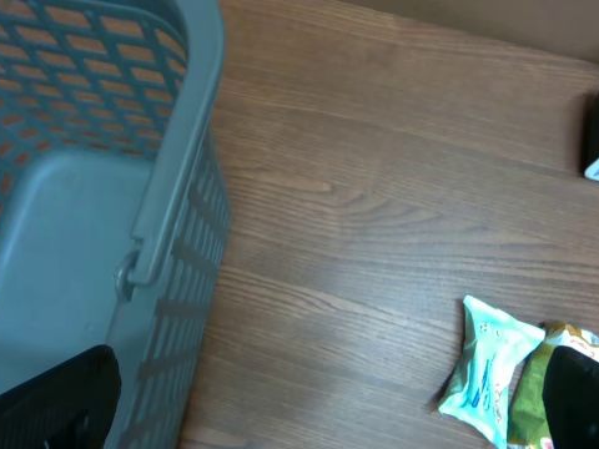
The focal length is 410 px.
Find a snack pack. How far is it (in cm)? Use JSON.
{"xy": [502, 338], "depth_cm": 40.9}
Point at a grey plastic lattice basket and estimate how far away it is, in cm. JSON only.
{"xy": [77, 203], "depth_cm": 45.6}
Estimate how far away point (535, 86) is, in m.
0.515
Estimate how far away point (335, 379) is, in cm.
42.4
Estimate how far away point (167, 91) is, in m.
0.310
